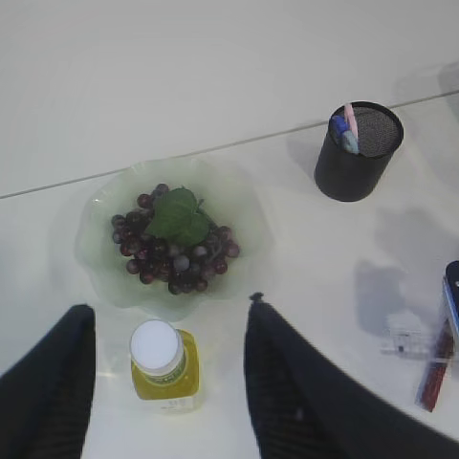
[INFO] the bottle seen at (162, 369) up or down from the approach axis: down
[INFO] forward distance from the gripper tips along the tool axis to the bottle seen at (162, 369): 189 millimetres
